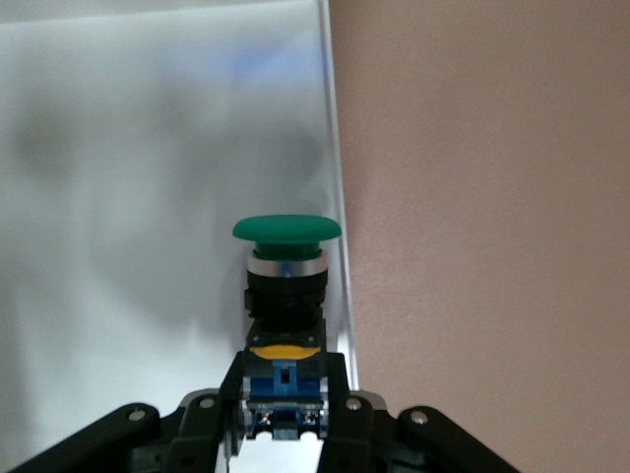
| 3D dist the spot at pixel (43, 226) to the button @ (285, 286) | 12 centimetres. |
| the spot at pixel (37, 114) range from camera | 16 centimetres. |
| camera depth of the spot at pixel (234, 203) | 17 centimetres. |
